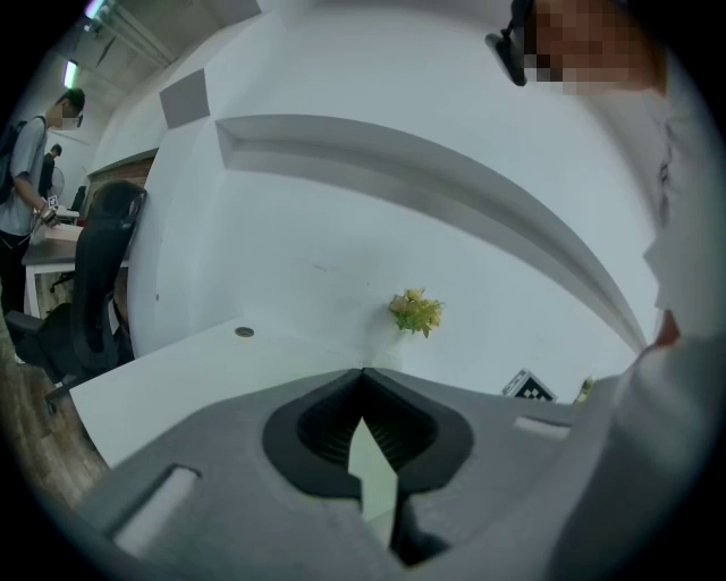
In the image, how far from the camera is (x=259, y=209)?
1.890 ft

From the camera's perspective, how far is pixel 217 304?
2.061 feet

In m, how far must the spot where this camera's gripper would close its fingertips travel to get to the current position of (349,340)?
0.524

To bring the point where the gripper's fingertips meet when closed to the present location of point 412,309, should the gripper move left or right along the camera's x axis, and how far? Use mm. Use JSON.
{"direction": "right", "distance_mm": 132}

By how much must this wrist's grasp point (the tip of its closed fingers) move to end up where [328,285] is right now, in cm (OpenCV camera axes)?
(-13.1, -6.5, 48.4)

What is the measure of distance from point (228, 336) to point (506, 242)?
106.3 cm

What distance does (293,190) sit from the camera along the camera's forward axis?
563mm

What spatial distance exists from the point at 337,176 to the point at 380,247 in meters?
0.308

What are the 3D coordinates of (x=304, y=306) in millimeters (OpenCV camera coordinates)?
(-216, 67, 607)

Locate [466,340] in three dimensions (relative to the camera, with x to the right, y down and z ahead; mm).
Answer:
(403, 204, 595)

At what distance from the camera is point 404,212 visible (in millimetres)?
556

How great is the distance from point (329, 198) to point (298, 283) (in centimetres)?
32.5

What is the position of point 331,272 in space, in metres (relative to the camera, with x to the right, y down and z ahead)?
(-0.110, -0.055, 0.589)

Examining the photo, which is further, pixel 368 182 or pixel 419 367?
pixel 419 367

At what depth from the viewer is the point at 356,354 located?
61.6cm

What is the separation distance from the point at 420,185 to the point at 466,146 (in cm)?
20.5

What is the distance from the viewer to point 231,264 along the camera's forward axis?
605 millimetres

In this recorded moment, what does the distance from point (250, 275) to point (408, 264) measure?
1.989 ft

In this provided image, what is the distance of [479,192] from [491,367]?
712mm

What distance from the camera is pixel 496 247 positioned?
21.74 inches

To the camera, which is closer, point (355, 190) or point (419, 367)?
point (355, 190)

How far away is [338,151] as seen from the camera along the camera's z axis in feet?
1.763

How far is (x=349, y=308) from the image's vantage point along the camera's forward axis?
1.965ft

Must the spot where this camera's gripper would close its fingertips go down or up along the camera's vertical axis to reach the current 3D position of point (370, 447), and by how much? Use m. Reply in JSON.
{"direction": "down", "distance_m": 0.282}
